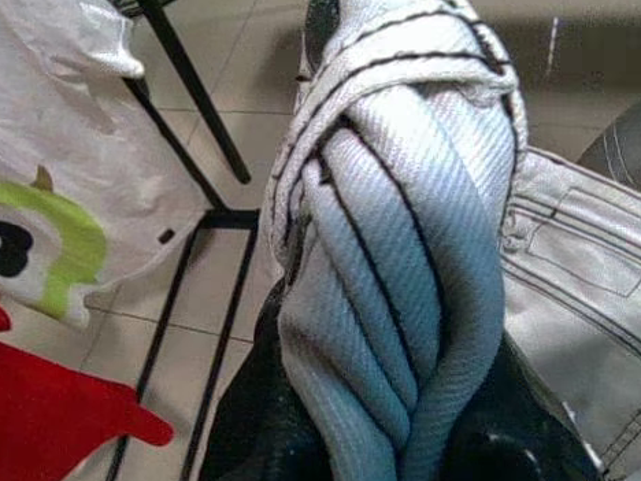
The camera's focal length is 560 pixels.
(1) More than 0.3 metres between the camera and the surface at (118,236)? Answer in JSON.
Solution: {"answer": true}
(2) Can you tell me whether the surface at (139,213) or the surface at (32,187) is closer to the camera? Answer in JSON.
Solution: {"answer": "surface at (32,187)"}
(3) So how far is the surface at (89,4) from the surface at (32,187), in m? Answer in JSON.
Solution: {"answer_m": 0.248}
